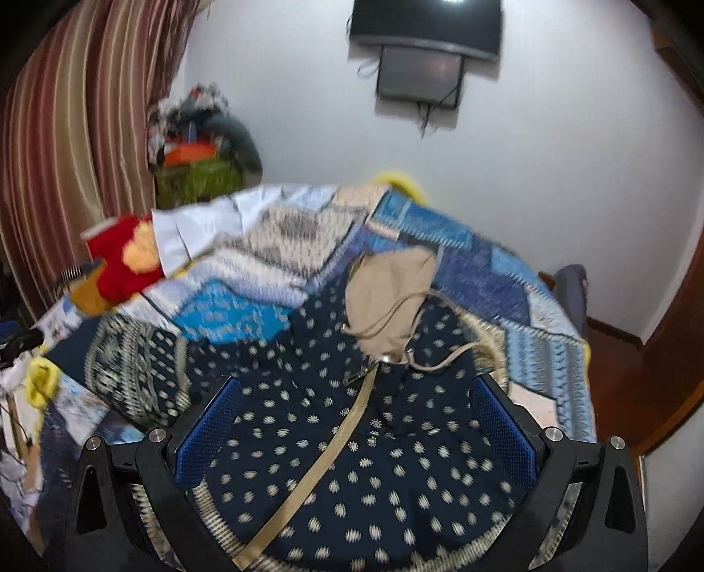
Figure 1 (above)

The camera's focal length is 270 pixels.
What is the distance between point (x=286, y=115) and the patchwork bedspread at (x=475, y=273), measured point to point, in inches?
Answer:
56.7 in or so.
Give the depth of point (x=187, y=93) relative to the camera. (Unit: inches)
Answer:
About 43.6 in from the camera.
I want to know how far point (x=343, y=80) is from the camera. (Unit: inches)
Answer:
Roughly 43.3 in.
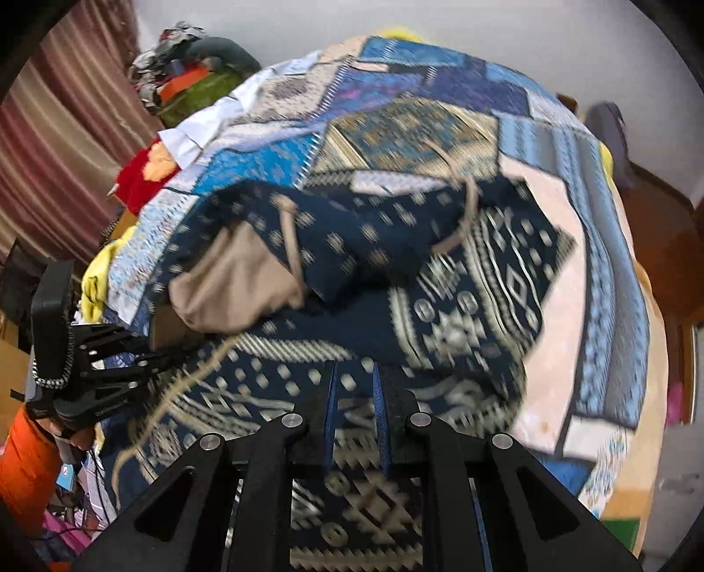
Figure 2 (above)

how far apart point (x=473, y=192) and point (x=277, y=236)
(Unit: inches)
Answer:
Roughly 6.2 in in a straight line.
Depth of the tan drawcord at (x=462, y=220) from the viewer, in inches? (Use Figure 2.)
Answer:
Maybe 7.8 in.
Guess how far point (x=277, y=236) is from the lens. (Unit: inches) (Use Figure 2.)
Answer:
Roughly 7.9 in from the viewpoint.
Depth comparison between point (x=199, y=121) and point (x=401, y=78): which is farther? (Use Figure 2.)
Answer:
Looks like point (x=199, y=121).
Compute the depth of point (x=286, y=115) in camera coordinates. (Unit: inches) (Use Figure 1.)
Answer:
It's roughly 51.2 in from the lens.
